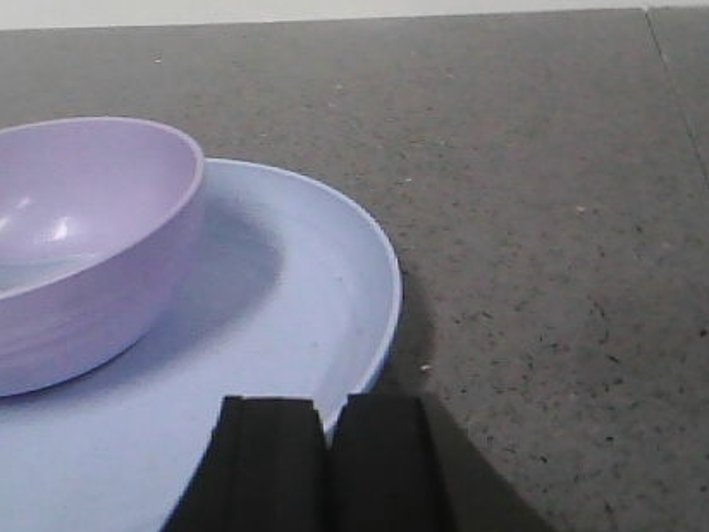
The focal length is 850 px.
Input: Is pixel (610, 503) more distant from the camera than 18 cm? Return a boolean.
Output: True
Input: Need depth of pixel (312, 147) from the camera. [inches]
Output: 17.5 in.
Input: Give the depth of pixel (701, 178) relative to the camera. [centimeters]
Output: 37.9 cm.
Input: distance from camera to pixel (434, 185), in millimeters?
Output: 394 mm.
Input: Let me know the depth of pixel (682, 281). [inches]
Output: 12.4 in.
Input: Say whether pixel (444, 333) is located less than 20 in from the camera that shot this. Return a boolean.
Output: True
